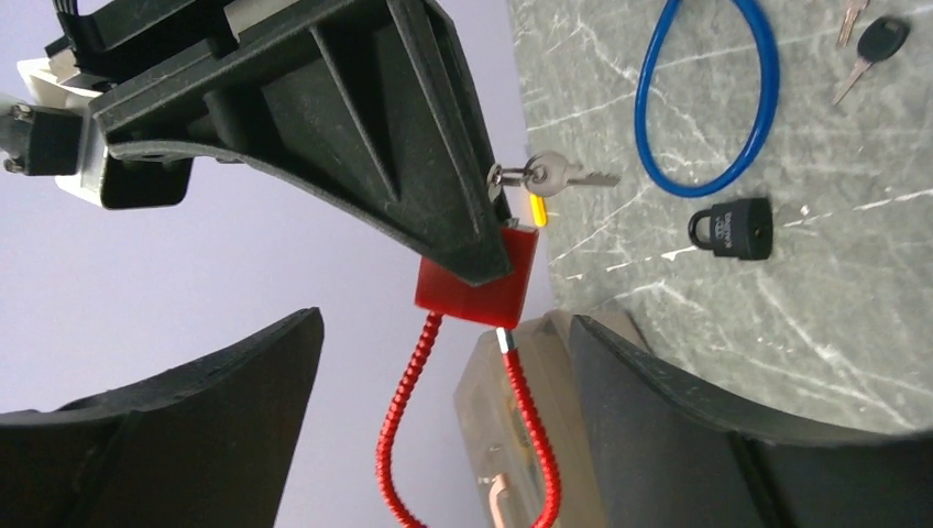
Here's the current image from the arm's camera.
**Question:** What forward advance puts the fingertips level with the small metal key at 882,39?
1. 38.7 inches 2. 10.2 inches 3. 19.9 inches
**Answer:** 2

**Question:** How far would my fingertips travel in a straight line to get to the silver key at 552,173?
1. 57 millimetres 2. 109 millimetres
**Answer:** 1

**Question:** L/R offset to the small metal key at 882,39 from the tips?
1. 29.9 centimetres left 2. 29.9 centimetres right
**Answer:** 2

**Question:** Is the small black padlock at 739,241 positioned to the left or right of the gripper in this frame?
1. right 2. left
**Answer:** 1

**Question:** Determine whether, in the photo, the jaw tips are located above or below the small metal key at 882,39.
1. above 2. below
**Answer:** 2

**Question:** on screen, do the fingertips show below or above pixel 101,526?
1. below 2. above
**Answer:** 2

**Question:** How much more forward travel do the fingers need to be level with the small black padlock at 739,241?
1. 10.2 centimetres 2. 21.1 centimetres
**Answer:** 2

